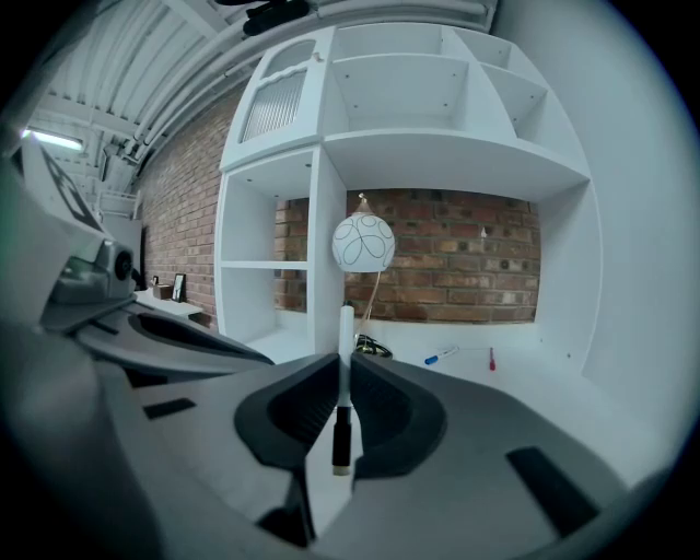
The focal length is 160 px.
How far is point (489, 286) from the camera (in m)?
0.482
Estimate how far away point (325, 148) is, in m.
0.302
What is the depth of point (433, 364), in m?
0.379
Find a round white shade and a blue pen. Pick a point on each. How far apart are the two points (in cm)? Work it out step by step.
Round white shade: pixel (363, 240), depth ≈ 28.9 cm
Blue pen: pixel (451, 350), depth ≈ 42.6 cm
Offset across the image ≈ 40.7 cm
Depth offset = 42.6 - 28.9 = 13.7 cm
Straight-line distance = sqrt(offset across the image^2 + depth offset^2) = sqrt(40.7^2 + 13.7^2) = 42.9 cm
